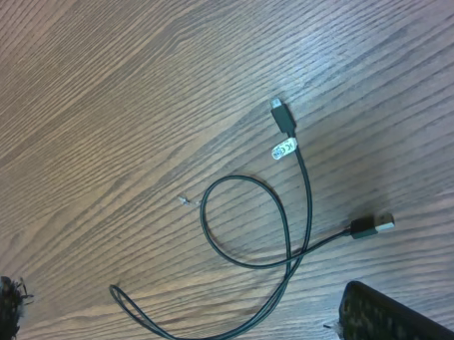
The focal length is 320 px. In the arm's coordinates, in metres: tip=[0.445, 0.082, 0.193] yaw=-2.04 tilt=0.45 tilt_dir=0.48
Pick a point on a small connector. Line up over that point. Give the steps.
Small connector: at (365, 227)
Spot straight below the gripper: (270, 180)
Offset right in the picture ~ 0.074 m
Offset up in the picture ~ -0.030 m
Picture right, in the arm's axes = (cos(yaw), sin(yaw)) = (cos(-2.04), sin(-2.04)) = (-0.452, -0.892)
Picture up, in the arm's axes = (-sin(yaw), cos(yaw)) = (0.892, -0.452)
Move = offset right * picture right + offset up * picture up = 0.074 * (-0.452, -0.892) + (-0.030) * (0.892, -0.452) = (-0.060, -0.052) m
Goal = tip + move = (0.445, 0.082) + (-0.060, -0.052) = (0.385, 0.030) m
Distance to move = sqrt((-0.060)**2 + (-0.052)**2) = 0.079 m
Lined up already (within 0.02 m)? 0.079 >= 0.02, so no
